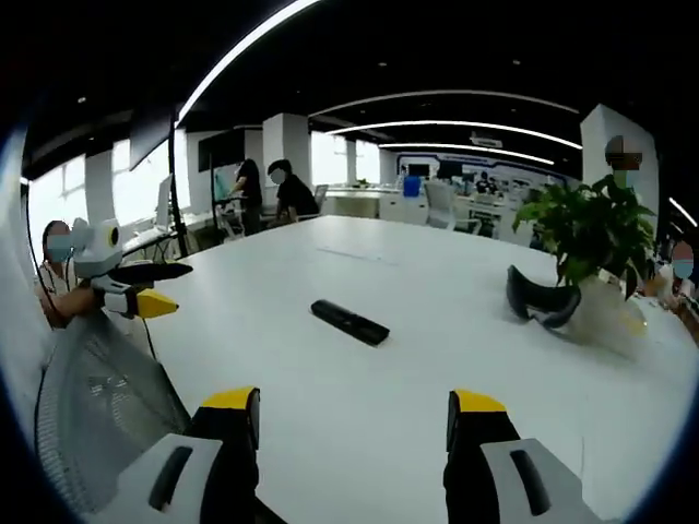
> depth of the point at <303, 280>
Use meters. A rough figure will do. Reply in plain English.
About 0.54 m from the camera.
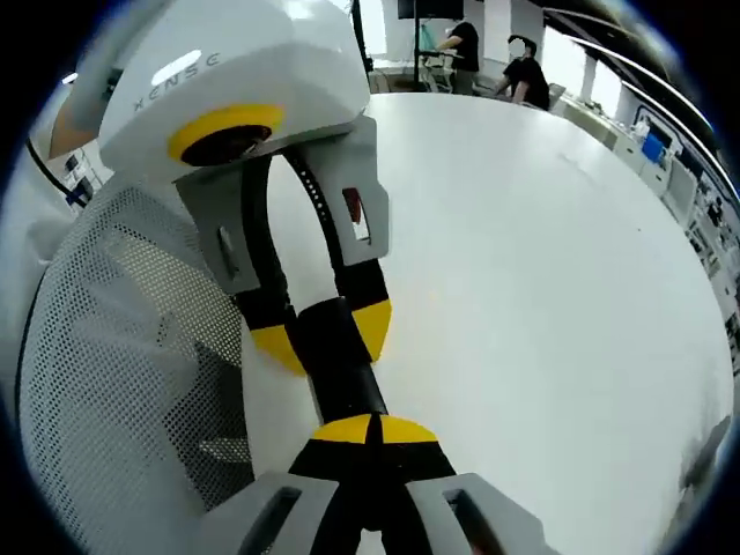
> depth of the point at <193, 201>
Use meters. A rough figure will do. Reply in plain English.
About 0.08 m from the camera.
